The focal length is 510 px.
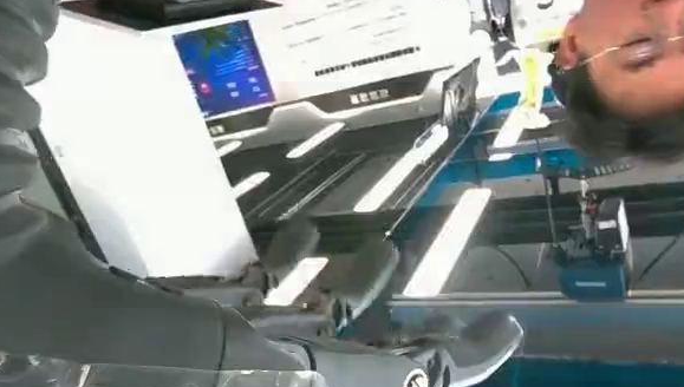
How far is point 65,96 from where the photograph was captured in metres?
2.93

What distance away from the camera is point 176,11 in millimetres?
1199

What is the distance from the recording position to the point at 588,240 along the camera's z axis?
81.01 inches

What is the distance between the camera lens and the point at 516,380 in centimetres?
248.4

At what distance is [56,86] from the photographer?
9.562ft
